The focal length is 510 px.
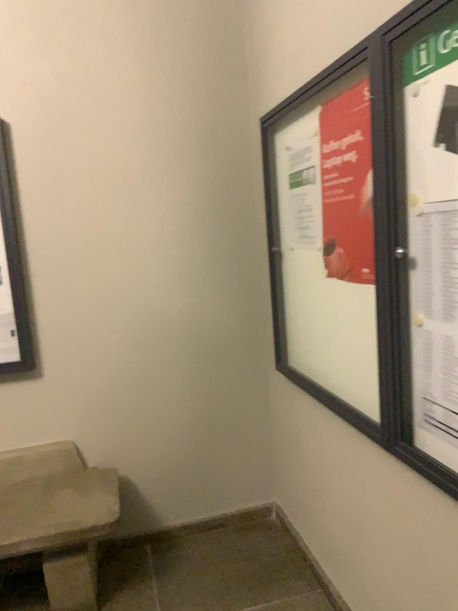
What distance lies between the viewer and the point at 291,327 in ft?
7.45

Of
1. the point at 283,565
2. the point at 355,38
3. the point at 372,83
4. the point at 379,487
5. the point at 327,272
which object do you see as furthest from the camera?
the point at 283,565

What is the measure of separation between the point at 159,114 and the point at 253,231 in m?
0.71

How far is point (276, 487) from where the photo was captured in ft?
8.99

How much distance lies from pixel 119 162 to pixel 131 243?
378mm

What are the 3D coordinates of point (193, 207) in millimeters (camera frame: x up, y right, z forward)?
(443, -169, 2484)

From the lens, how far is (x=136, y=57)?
2.34 metres

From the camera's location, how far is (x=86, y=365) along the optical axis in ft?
8.02

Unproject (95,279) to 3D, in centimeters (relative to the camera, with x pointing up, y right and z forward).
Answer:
(9, -63, 241)

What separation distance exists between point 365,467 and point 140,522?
1370 millimetres

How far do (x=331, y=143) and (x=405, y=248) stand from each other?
0.55m

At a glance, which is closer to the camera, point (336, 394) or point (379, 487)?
point (379, 487)

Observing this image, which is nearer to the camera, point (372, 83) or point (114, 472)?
point (372, 83)

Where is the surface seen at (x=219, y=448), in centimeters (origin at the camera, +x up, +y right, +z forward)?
(-78, -4, 265)

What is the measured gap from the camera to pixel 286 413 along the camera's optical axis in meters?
2.49

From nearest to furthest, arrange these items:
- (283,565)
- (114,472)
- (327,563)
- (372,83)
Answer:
(372,83) < (327,563) < (283,565) < (114,472)

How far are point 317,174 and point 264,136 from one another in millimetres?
511

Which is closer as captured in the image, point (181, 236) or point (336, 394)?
point (336, 394)

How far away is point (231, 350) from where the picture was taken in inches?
103

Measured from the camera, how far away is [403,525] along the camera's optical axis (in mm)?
1505

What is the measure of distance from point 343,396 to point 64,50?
1895mm

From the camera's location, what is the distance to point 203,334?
8.41 ft

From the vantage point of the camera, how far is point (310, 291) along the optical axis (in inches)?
79.2
